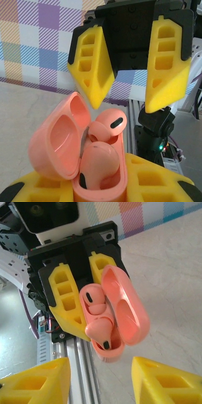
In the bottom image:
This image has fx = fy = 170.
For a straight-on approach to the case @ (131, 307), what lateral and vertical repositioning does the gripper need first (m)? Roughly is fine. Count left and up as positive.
-0.02, +0.03
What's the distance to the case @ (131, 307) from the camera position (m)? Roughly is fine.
0.10
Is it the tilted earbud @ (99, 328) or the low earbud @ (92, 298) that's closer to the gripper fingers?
tilted earbud
